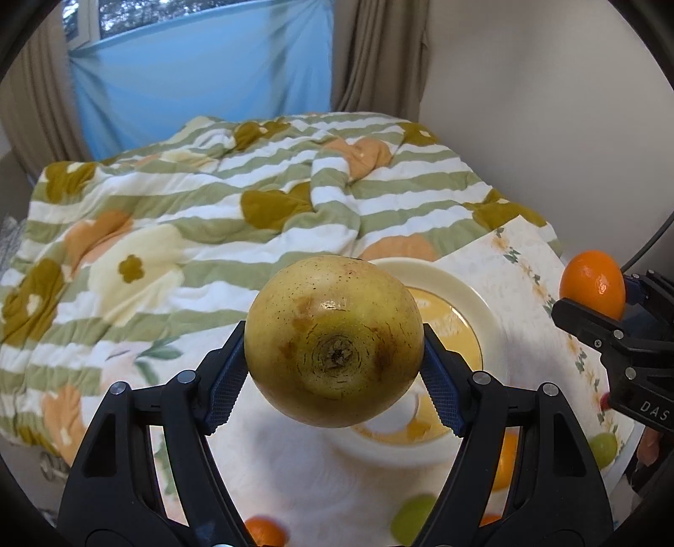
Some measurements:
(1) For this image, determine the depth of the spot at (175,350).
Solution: I'd say 8.7 in.
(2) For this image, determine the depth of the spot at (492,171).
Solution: I'd say 34.3 in.
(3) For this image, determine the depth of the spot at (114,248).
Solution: I'd say 17.7 in.
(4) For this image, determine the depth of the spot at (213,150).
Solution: I'd say 30.2 in.
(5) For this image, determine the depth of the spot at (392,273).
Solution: I'd say 10.4 in.
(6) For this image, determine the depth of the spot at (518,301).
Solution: I'd say 10.7 in.
